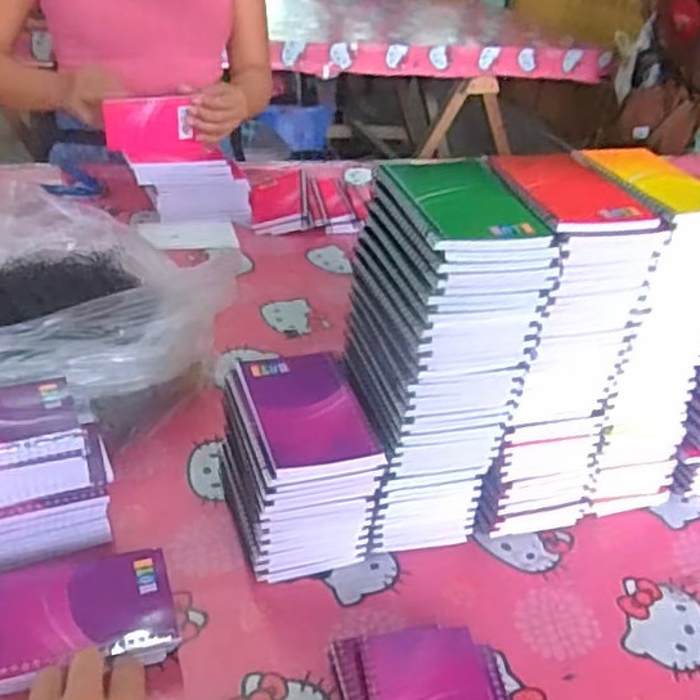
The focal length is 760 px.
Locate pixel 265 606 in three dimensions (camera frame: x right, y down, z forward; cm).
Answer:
(-6.3, 19.3, 56.9)

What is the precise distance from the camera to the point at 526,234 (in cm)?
48.8

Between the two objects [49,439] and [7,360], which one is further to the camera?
[7,360]

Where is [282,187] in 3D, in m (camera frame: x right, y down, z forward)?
(-0.106, -0.256, 1.190)

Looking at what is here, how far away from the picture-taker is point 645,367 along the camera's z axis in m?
0.618

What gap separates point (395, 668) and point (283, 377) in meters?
0.234

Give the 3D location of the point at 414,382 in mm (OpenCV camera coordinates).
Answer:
(45, 22, 517)

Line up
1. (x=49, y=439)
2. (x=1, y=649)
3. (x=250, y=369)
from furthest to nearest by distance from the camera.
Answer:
(x=250, y=369)
(x=49, y=439)
(x=1, y=649)

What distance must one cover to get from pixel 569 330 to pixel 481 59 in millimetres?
2223

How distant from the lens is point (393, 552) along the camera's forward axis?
0.622 meters

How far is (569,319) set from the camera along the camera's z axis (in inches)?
21.42

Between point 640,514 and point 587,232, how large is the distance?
1.050ft

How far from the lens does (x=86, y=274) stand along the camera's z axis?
741 millimetres

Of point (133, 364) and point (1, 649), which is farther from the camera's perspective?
point (133, 364)

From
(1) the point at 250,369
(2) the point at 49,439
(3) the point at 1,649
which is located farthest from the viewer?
(1) the point at 250,369

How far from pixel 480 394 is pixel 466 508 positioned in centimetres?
12.5

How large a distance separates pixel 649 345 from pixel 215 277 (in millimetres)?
398

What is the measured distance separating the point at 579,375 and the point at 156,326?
0.367 meters

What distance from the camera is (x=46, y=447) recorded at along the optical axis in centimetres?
54.9

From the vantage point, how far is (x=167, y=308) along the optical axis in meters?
0.687

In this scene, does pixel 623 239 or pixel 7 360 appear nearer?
pixel 623 239

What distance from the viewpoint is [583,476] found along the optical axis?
2.136 feet

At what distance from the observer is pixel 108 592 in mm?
522
